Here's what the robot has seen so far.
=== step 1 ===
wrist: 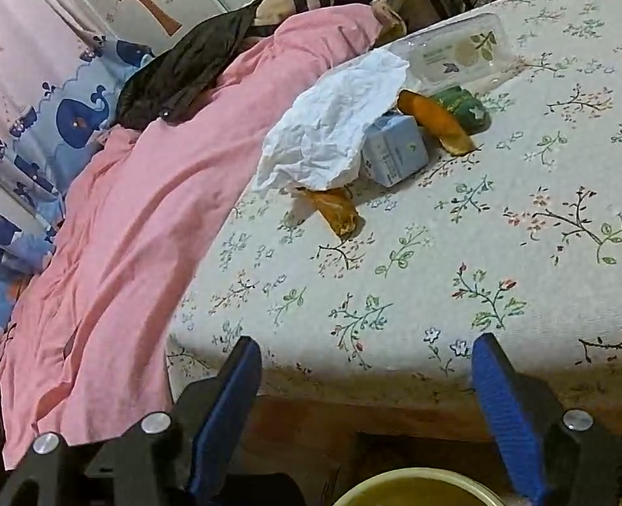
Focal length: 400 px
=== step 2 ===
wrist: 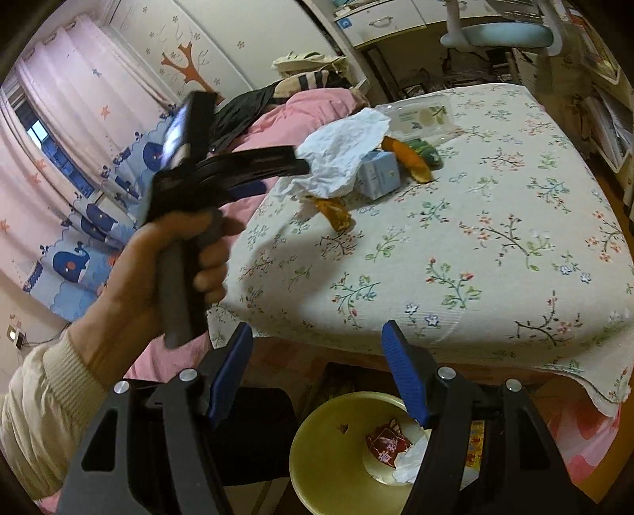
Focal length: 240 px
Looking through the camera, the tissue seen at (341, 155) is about 27.0 cm away.
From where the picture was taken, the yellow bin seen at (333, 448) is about 36.2 cm away.
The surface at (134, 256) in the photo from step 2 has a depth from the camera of 13.2 cm.
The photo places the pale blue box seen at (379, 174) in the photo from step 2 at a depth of 23.8 cm.
